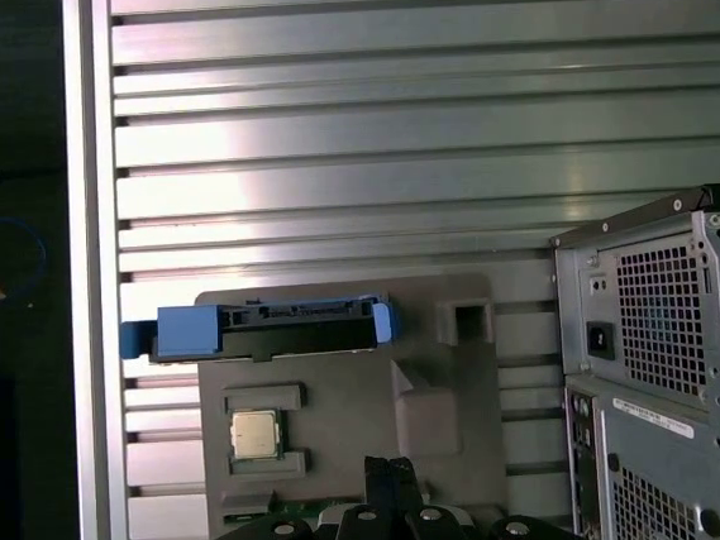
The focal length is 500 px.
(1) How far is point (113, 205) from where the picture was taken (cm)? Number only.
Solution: 37.5
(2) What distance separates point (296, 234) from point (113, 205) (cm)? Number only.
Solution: 14.0
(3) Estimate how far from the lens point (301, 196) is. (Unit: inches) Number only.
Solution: 14.8
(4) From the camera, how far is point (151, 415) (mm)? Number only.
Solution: 364
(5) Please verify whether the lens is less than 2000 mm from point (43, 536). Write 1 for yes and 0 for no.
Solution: 1
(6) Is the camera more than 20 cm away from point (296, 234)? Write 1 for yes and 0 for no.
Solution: 1
